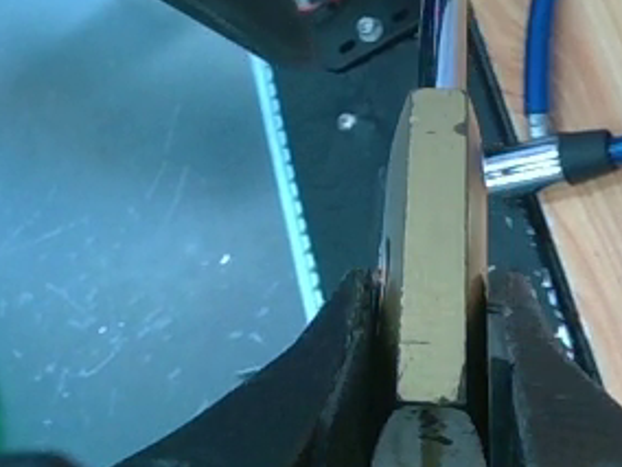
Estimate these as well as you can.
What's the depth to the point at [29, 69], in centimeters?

68.6 cm

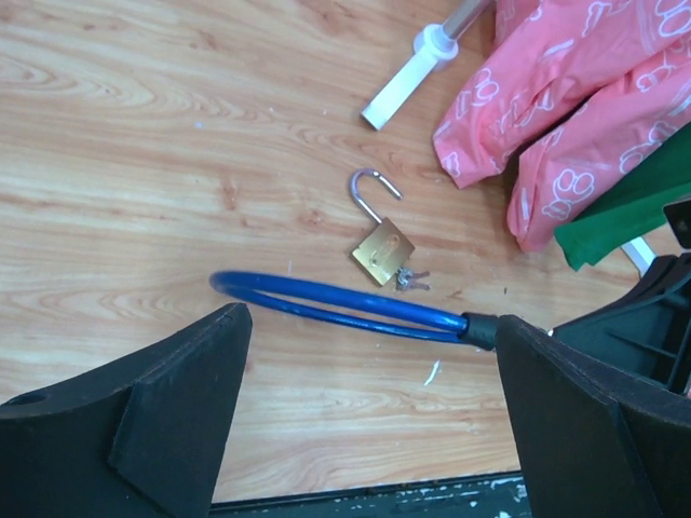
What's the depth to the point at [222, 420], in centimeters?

12.7 cm

